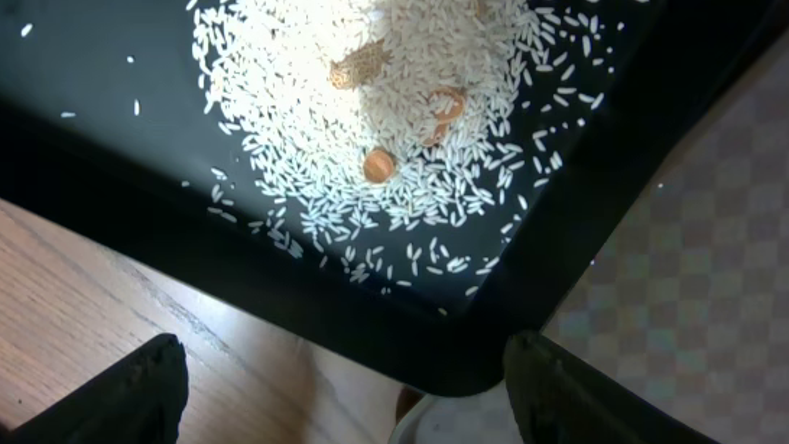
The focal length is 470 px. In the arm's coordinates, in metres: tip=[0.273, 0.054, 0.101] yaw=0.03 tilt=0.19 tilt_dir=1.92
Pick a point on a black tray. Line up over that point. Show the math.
Black tray: pixel (104, 191)
Spot straight below the gripper: (355, 203)
Gap right in the image ~ -0.106 m
Gap up in the image ~ 0.005 m
Image right, in the arm's axes = (cos(yaw), sin(yaw)) = (cos(0.03), sin(0.03)) = (1.000, 0.030)
Image up, in the arm's axes = (-sin(yaw), cos(yaw)) = (-0.030, 1.000)
Move = gap right * image right + gap up * image up = -0.106 * (1.000, 0.030) + 0.005 * (-0.030, 1.000) = (-0.106, 0.002) m
Goal = tip + move = (0.273, 0.054) + (-0.106, 0.002) = (0.167, 0.056) m
Length of the move = sqrt((-0.106)**2 + 0.002**2) = 0.106 m
Lined up before the move (within 0.02 m)? 0.106 >= 0.02, so no
